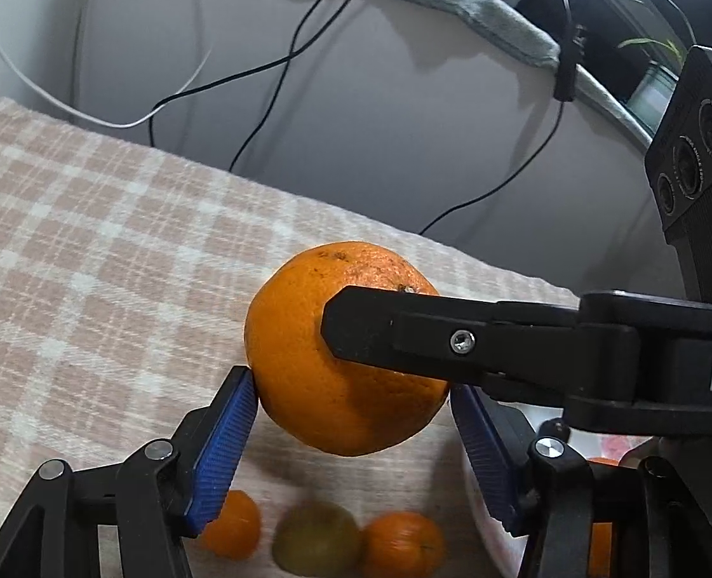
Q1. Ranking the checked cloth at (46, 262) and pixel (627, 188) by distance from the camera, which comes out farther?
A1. Pixel (627, 188) is deeper.

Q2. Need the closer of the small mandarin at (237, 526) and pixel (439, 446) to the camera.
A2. the small mandarin at (237, 526)

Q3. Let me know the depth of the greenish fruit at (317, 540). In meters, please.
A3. I'd estimate 0.125 m.

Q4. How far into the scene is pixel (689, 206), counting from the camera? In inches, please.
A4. 3.9 in, roughly.

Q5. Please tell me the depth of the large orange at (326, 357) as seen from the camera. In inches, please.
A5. The large orange at (326, 357) sits about 4.1 in away.

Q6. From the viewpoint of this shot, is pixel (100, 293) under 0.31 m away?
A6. Yes

